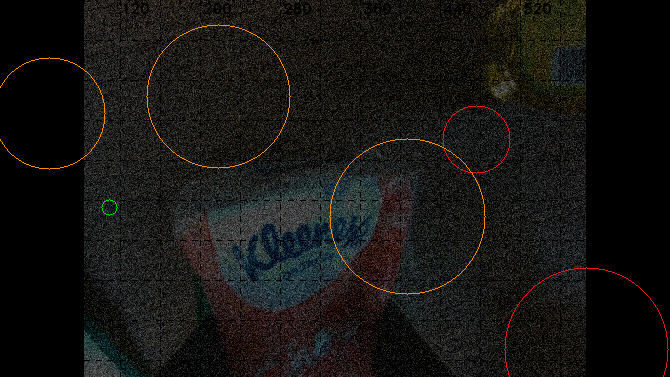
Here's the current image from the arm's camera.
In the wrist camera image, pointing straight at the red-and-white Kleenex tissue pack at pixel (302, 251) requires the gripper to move up.
